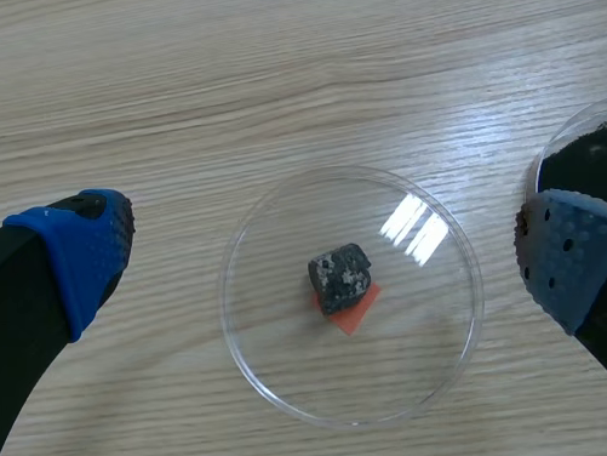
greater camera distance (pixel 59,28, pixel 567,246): Pixel 59,28
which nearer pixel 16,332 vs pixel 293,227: Pixel 16,332
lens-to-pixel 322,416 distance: 7 inches
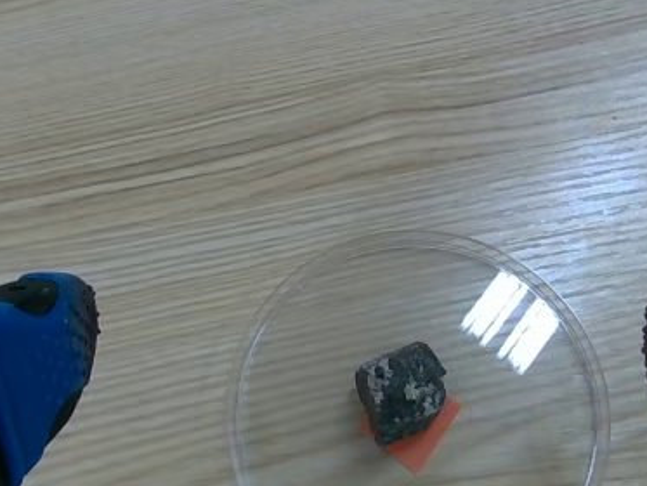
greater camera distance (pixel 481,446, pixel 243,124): Pixel 243,124
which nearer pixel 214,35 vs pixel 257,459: Pixel 257,459
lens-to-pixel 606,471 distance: 6 inches
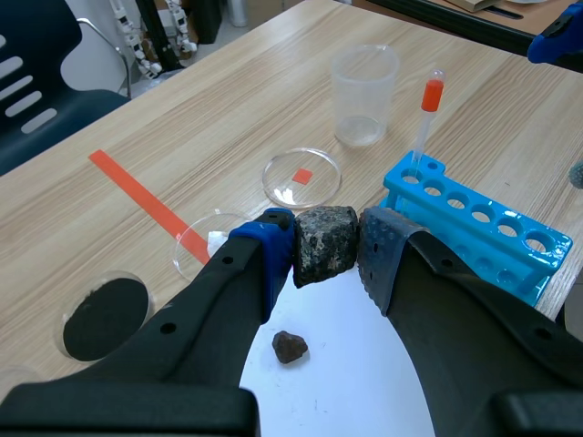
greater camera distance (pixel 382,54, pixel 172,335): Pixel 382,54
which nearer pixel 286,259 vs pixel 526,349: Pixel 526,349
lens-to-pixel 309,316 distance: 13 inches
